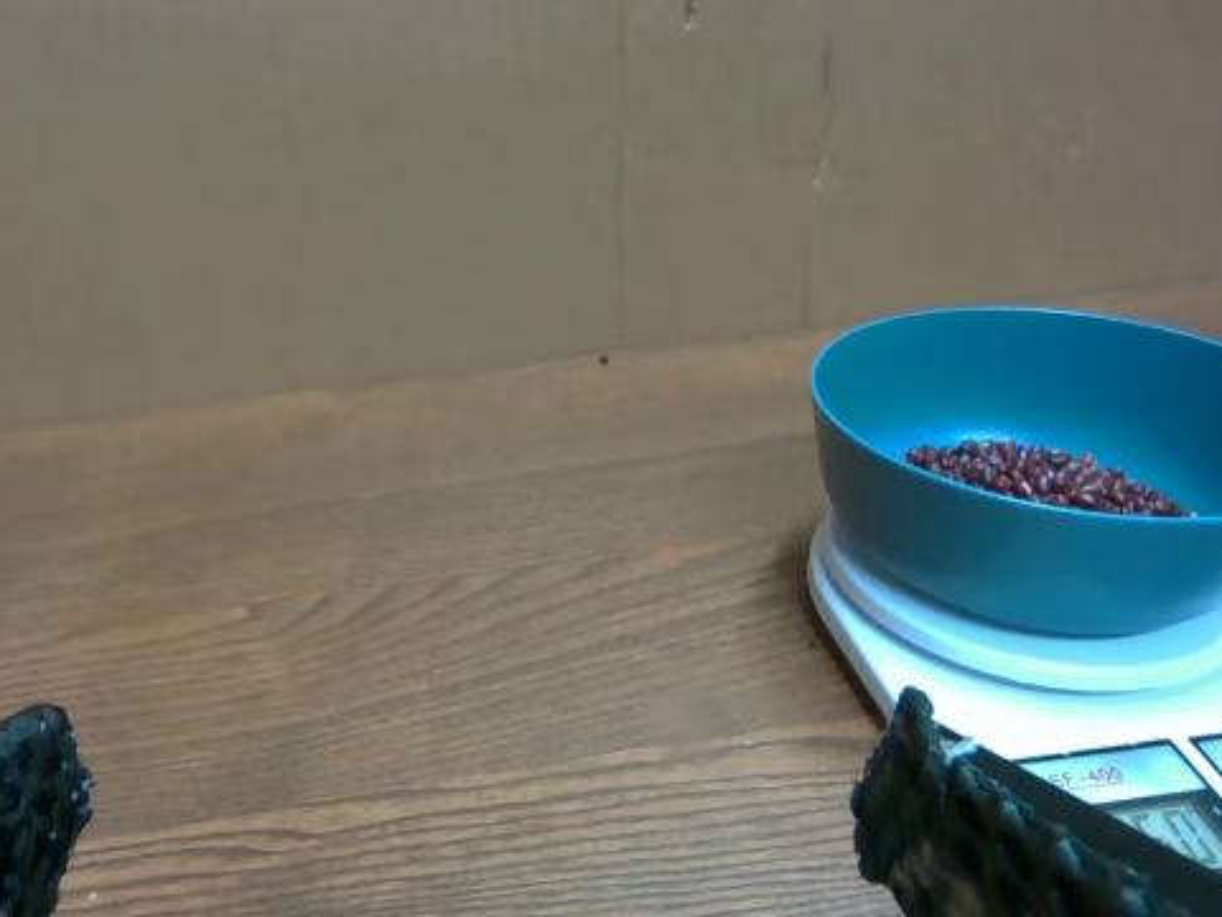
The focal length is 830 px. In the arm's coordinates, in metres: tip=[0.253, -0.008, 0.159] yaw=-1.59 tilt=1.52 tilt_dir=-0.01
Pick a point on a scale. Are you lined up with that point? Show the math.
Scale: at (1151, 717)
Spot straight below the gripper: below the picture
Gap right in the picture: about 0.208 m
Gap up in the picture: about 0.129 m
Picture right, in the arm's axes = (cos(yaw), sin(yaw)) = (cos(-1.59), sin(-1.59)) = (-0.019, -1.000)
Picture up, in the arm's axes = (-sin(yaw), cos(yaw)) = (1.000, -0.019)
Move = gap right * picture right + gap up * picture up = 0.208 * (-0.019, -1.000) + 0.129 * (1.000, -0.019) = (0.125, -0.210) m
Target = tip + move = (0.253, -0.008) + (0.125, -0.210) = (0.378, -0.218) m
Length of the move = sqrt(0.125^2 + (-0.210)^2) = 0.244 m
Lined up (within 0.02 m)? 0.244 >= 0.02, so no
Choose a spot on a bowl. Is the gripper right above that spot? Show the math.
Bowl: at (1134, 393)
Spot straight below the gripper: below the picture
Gap right in the picture: about 0.263 m
Gap up in the picture: about 0.248 m
Picture right, in the arm's axes = (cos(yaw), sin(yaw)) = (cos(-1.59), sin(-1.59)) = (-0.019, -1.000)
Picture up, in the arm's axes = (-sin(yaw), cos(yaw)) = (1.000, -0.019)
Move = gap right * picture right + gap up * picture up = 0.263 * (-0.019, -1.000) + 0.248 * (1.000, -0.019) = (0.243, -0.268) m
Target = tip + move = (0.253, -0.008) + (0.243, -0.268) = (0.496, -0.276) m
Length of the move = sqrt(0.243^2 + (-0.268)^2) = 0.362 m
Lined up (within 0.02 m)? 0.362 >= 0.02, so no
